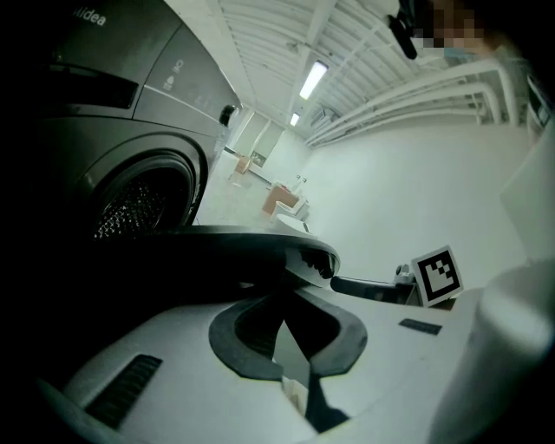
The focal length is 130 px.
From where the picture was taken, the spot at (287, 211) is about 2.40 meters away.
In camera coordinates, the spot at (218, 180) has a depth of 2.81 meters.
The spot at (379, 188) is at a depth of 1.25 meters.
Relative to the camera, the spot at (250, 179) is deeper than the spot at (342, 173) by 2.41 meters.
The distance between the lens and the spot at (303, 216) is 2.47 meters.
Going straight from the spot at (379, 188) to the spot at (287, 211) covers 1.52 meters.
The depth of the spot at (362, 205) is 1.40 meters.
